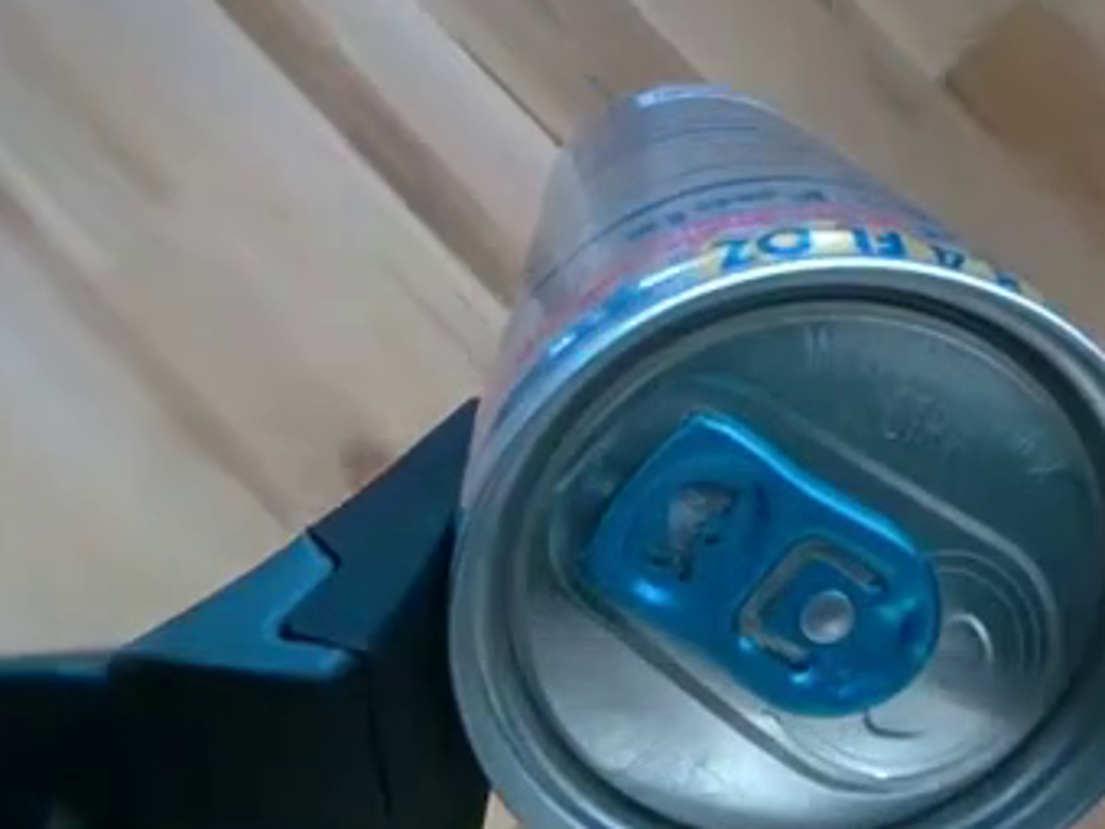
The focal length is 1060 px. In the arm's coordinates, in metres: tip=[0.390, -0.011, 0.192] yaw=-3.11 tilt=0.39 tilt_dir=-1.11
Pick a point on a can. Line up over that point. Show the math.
Can: at (820, 541)
Going straight down, the gripper lands at: (801, 443)
Offset right in the image ≈ 0.004 m
Offset up in the image ≈ 0.000 m
Image right, in the arm's axes = (cos(yaw), sin(yaw)) = (cos(-3.11), sin(-3.11)) = (-1.000, -0.032)
Image up, in the arm's axes = (-sin(yaw), cos(yaw)) = (0.032, -1.000)
Move = offset right · image right + offset up · image up = 0.004 · (-1.000, -0.032) + 0.000 · (0.032, -1.000) = (-0.004, 0.000) m
Goal = tip + move = (0.390, -0.011) + (-0.004, 0.000) = (0.386, -0.011) m
Length of the move = √((-0.004)² + 0.000²) = 0.004 m
Lined up already (within 0.02 m)? 0.004 < 0.02, so yes
